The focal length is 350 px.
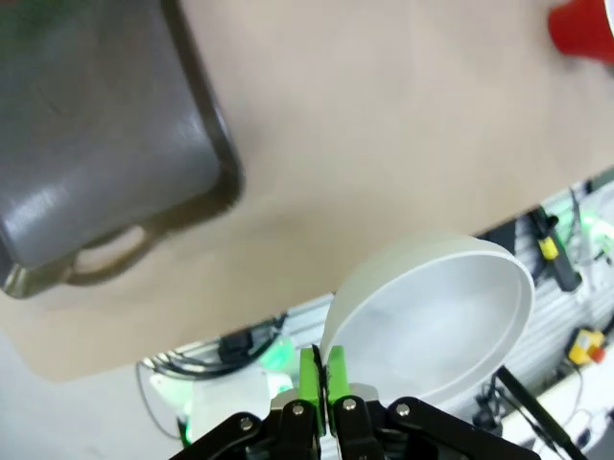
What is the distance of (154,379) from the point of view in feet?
1.613

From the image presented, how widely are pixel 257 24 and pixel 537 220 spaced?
51.3 centimetres

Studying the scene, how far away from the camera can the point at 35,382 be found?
0.772 m

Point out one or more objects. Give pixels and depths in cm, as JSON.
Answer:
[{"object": "bowl", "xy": [441, 317], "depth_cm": 16.1}]

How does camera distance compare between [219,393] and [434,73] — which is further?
[219,393]

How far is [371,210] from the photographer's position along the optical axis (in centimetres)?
31.6

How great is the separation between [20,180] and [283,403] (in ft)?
1.067

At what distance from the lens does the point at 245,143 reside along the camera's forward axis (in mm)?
281

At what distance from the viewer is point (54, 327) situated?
12.15 inches

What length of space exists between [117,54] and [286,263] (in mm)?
242

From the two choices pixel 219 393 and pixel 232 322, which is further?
pixel 219 393

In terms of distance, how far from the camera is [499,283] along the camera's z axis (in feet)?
0.463

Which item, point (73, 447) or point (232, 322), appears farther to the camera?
point (73, 447)

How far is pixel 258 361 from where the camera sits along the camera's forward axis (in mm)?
499

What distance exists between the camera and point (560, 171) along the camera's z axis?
1.096 feet

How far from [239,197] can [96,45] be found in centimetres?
18.7

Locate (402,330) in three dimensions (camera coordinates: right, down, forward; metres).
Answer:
(0.048, 0.048, 0.166)

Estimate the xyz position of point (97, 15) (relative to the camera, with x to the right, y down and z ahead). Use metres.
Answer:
(-0.179, -0.188, 0.216)
